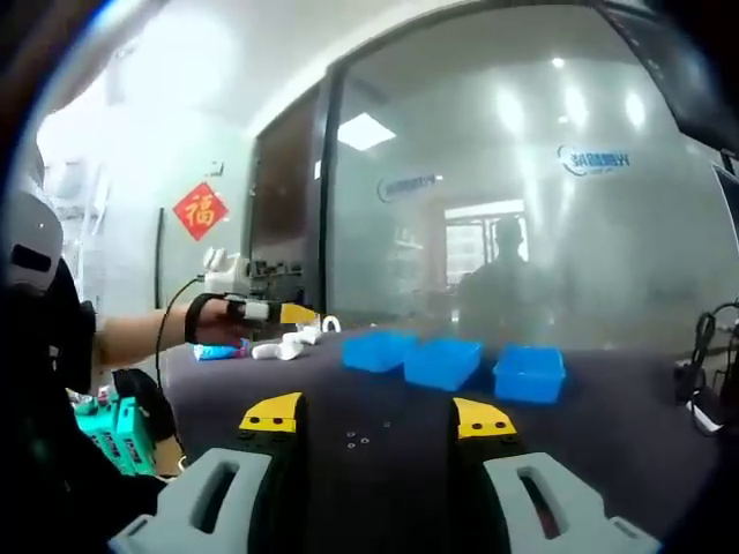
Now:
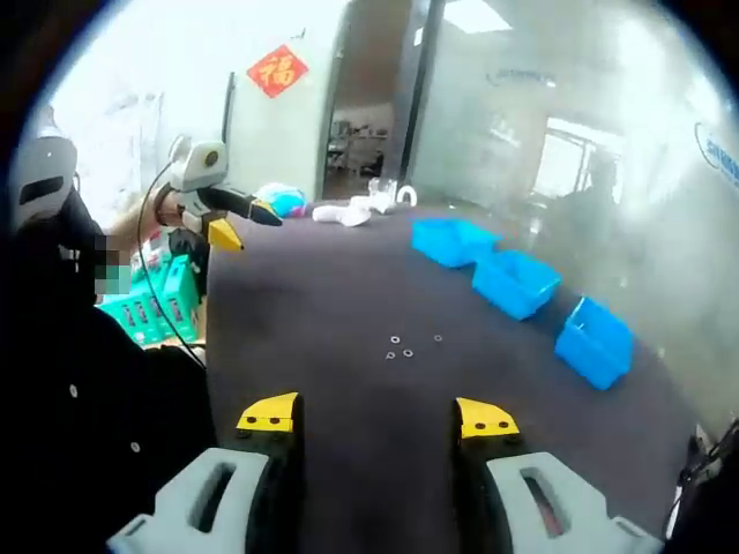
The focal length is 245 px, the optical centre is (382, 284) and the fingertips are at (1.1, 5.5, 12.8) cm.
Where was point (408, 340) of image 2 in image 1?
[362, 432]
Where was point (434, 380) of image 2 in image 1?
[393, 451]
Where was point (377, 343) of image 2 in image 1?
[336, 440]
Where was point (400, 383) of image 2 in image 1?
[365, 462]
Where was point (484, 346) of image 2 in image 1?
[429, 418]
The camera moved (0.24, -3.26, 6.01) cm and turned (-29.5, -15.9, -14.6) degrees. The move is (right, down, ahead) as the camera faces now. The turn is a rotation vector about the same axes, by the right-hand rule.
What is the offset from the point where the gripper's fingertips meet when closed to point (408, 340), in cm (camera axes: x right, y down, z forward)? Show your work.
Same point in image 1: (362, 432)
Lens distortion: too large to triangulate
Estimated depth ≈ 26.7 cm
Right of the camera ≈ 2.9 cm
Down from the camera ≈ 6.3 cm
Offset = (right, down, depth) − fingertips = (2.9, 6.3, 26.7) − (1.1, 5.5, 12.8) = (1.8, 0.8, 13.9) cm
Between the fingers? no
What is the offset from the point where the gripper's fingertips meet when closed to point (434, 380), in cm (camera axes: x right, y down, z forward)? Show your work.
Same point in image 1: (393, 451)
Lens distortion: too large to triangulate
Estimated depth ≈ 22.3 cm
Right of the camera ≈ 5.1 cm
Down from the camera ≈ 9.4 cm
Offset = (right, down, depth) − fingertips = (5.1, 9.4, 22.3) − (1.1, 5.5, 12.8) = (4.0, 3.9, 9.5) cm
Between the fingers? no
